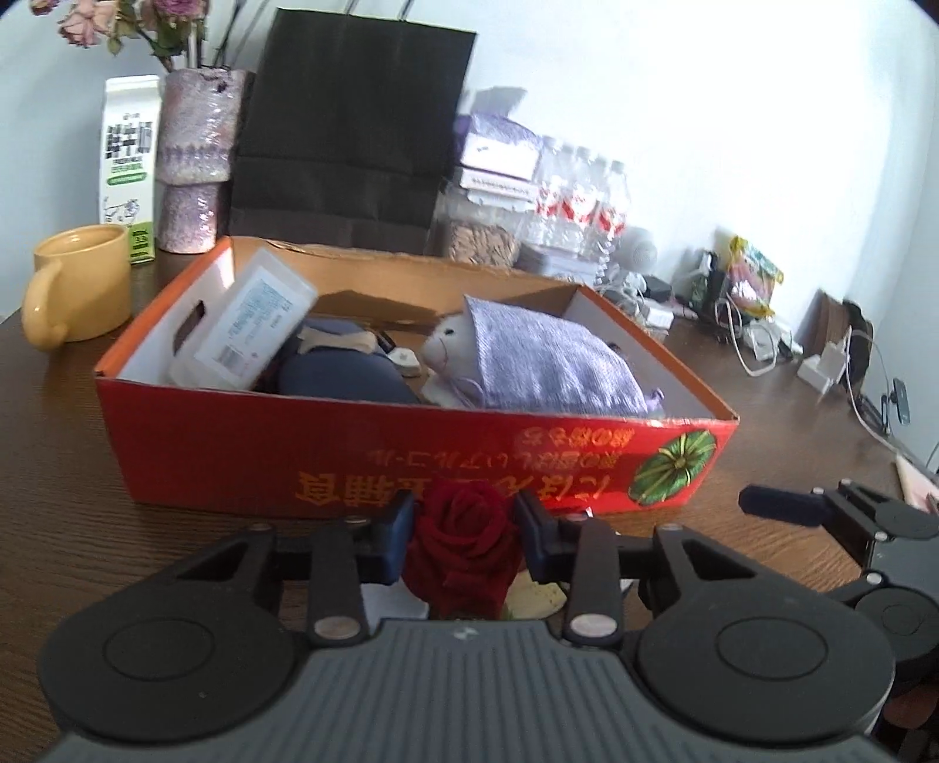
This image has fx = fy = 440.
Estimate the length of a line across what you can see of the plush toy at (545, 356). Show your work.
Real size ≈ 12.8 cm
Edge pixels: (421, 350), (625, 361)
Size in the image = √((625 - 421)² + (361 - 350)²) = 204 px
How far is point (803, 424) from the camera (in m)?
0.456
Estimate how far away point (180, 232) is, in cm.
43.9
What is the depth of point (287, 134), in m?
0.419
